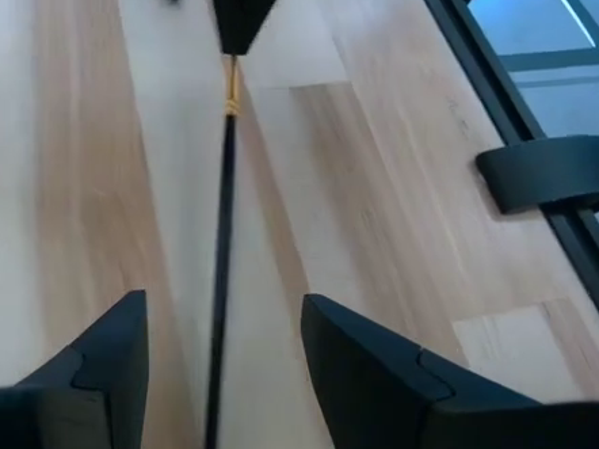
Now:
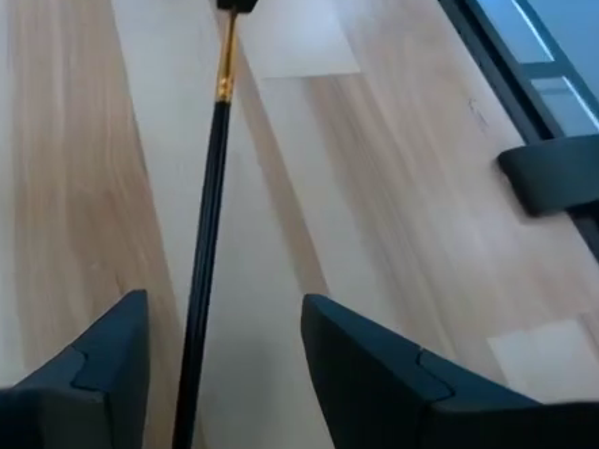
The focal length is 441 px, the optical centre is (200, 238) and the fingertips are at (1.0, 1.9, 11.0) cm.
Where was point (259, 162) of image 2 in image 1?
[248, 164]
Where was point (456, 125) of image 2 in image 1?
[437, 128]
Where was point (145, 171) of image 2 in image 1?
[147, 175]
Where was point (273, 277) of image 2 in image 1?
[256, 271]
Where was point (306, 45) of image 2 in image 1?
[299, 56]
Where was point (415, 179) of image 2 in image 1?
[393, 179]
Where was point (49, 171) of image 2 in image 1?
[66, 176]
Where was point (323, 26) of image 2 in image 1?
[315, 37]
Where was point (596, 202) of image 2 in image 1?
[570, 199]
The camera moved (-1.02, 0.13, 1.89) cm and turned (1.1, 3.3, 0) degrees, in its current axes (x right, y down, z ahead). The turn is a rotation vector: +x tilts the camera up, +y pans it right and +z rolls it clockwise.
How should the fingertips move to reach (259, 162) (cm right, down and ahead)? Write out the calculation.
Match in image 1: (248, 164)
Lens distortion: small
Without the rotation = (248, 164) rotated by (-1.1, -3.3, 0) degrees = (222, 173)
Shift in x = 222 − 259 = -37 px
Pixels from centre = 222 − 200 = 22 px
Depth = (focal length × move right − pixels from centre × move ahead) / shift = (441 × (-1.02) − 22 × 1.89) / (-37) = (-449.82 − 41.58) / (-37) = -491.4 / (-37) = 13.3 cm
Right of the camera = (x − centre x) × depth / focal length = (259 − 200) × 13.3 / 441 = 1.8 cm
Down from the camera = (y − centre y) × depth / focal length = (162 − 238) × 13.3 / 441 = -2.3 cm
Offset = (right, down, depth) − fingertips = (1.8, -2.3, 13.3) − (1.0, 1.9, 11.0) = (0.8, -4.2, 2.3) cm
Would closing now pinch that exact spot? no
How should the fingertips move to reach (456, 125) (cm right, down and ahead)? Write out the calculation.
Match in image 1: (437, 128)
Lens distortion: small
Without the rotation = (437, 128) rotated by (-1.1, -3.3, 0) degrees = (404, 140)
Shift in x = 404 − 456 = -52 px
Pixels from centre = 404 − 200 = 204 px
Depth = (focal length × move right − pixels from centre × move ahead) / shift = (441 × (-1.02) − 204 × 1.89) / (-52) = (-449.82 − 385.56) / (-52) = -835.38 / (-52) = 16.1 cm
Right of the camera = (x − centre x) × depth / focal length = (456 − 200) × 16.1 / 441 = 9.3 cm
Down from the camera = (y − centre y) × depth / focal length = (125 − 238) × 16.1 / 441 = -4.1 cm
Offset = (right, down, depth) − fingertips = (9.3, -4.1, 16.1) − (1.0, 1.9, 11.0) = (8.3, -6.0, 5.1) cm
Would closing now pinch that exact spot? no
